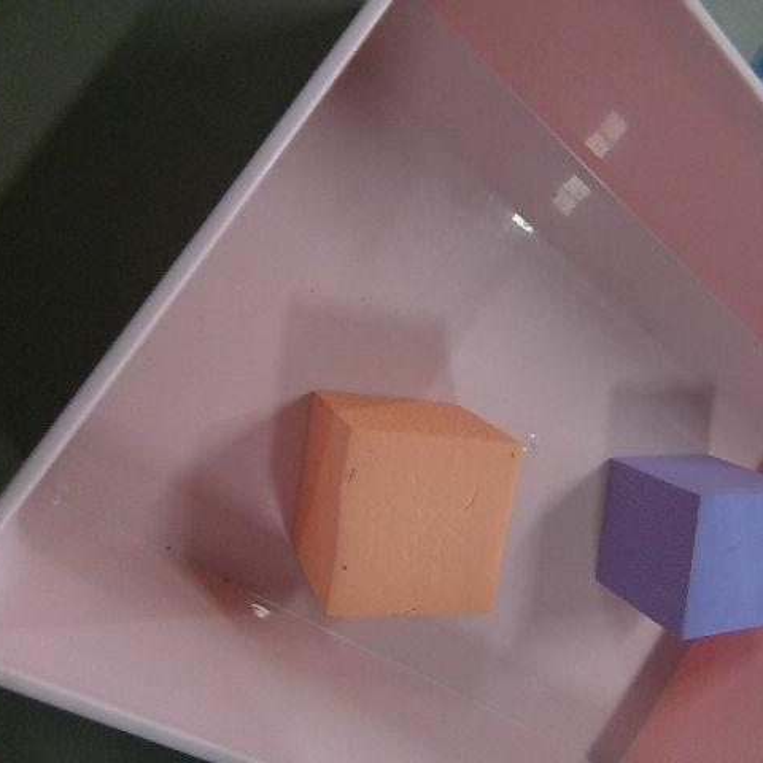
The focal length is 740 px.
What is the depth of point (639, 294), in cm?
33.7
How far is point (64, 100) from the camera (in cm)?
23.2
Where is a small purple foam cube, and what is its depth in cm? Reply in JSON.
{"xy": [700, 536], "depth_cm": 29.3}
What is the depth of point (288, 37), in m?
0.257
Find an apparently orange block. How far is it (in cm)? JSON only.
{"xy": [407, 493], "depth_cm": 23.9}
